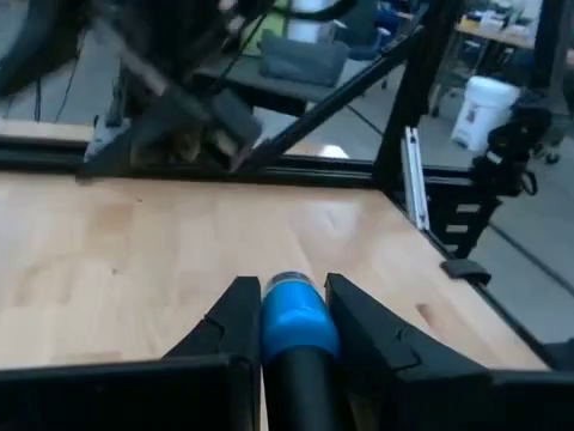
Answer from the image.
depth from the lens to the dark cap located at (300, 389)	2.7 inches.
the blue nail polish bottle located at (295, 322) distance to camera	3.1 inches.
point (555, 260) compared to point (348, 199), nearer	Point (348, 199).
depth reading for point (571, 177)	140.5 inches.
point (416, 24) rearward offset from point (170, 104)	11.5 inches.
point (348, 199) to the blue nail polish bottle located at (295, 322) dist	19.9 inches.
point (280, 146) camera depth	21.4 inches.
